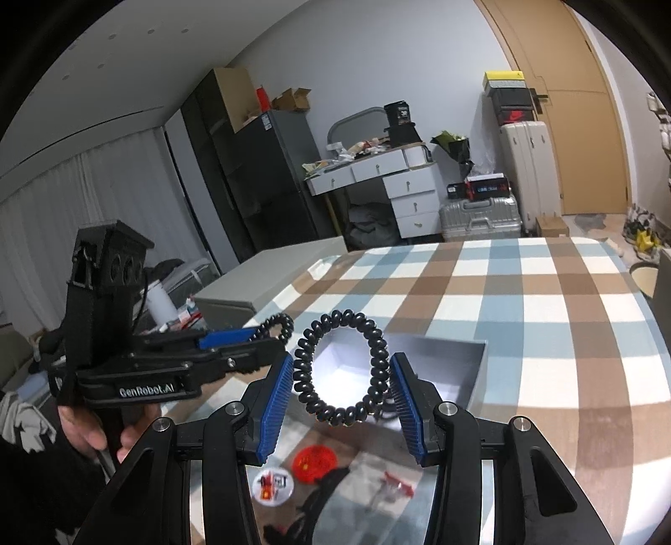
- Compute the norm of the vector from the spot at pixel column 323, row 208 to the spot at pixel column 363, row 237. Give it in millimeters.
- Around 448 millimeters, point to point.
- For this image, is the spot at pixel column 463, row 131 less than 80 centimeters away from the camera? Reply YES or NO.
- NO
